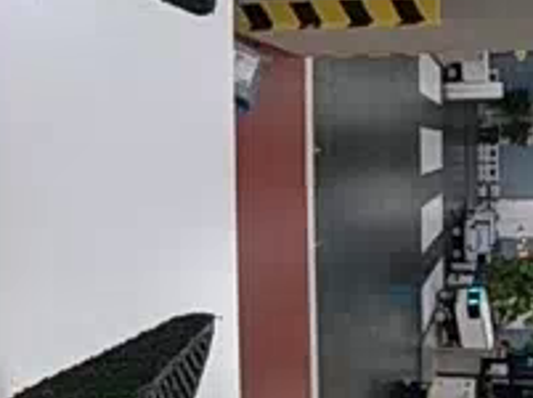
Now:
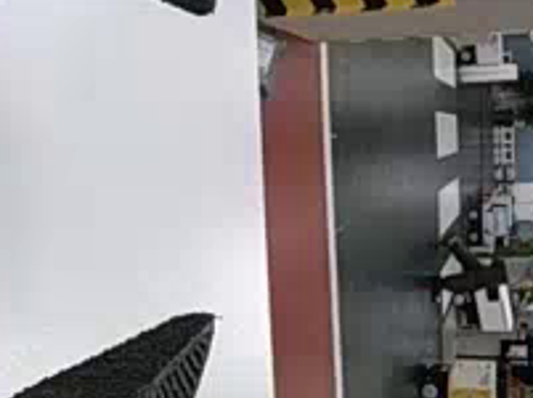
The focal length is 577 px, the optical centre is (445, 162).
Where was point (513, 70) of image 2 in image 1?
[499, 88]
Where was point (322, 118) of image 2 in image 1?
[305, 131]
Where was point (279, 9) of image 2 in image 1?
[264, 22]
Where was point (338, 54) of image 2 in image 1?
[323, 68]
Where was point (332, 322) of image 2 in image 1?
[310, 336]
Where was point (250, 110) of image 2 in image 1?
[226, 124]
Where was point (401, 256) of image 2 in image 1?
[382, 271]
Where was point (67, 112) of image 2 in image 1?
[41, 125]
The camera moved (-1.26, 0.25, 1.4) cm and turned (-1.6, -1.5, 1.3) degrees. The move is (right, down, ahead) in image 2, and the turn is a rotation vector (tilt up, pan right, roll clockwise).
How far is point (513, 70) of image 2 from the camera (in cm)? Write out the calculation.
In image 1: (499, 88)
Lens distortion: small
Corrected for the turn = (499, 88) rotated by (1.6, 1.5, -1.3) degrees = (513, 70)
Parallax in x = 513 - 513 = 0 px, too small to triangulate
Depth: about 911.0 cm
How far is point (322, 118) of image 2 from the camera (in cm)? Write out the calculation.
In image 1: (305, 131)
Lens distortion: small
Corrected for the turn = (305, 131) rotated by (1.6, 1.5, -1.3) degrees = (320, 118)
Parallax in x = 320 - 322 = -2 px, too small to triangulate
Depth: about 311.6 cm
